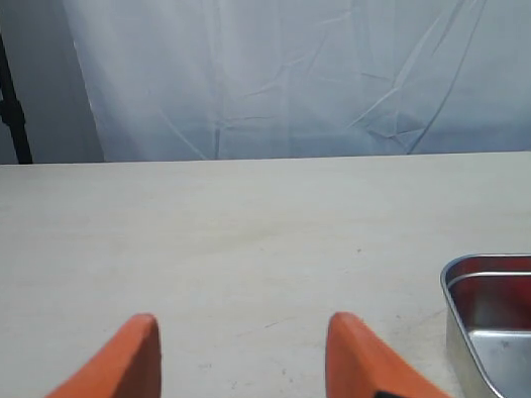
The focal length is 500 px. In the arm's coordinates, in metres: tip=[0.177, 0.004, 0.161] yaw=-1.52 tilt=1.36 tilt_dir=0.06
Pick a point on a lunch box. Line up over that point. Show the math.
Lunch box: at (507, 338)
Going straight down, the gripper lands: below the picture
Error right in the picture ≈ 0.196 m
Error up in the picture ≈ 0.184 m
Picture right, in the arm's axes = (cos(yaw), sin(yaw)) = (cos(-1.52), sin(-1.52)) = (0.051, -0.999)
Picture up, in the arm's axes = (-sin(yaw), cos(yaw)) = (0.999, 0.051)
Move = error right × picture right + error up × picture up = 0.196 × (0.051, -0.999) + 0.184 × (0.999, 0.051) = (0.194, -0.186) m
Goal = tip + move = (0.177, 0.004) + (0.194, -0.186) = (0.371, -0.182) m
Length of the move = √(0.194² + (-0.186)²) = 0.269 m
Lined up before the move (within 0.02 m)? 0.269 ≥ 0.02, so no
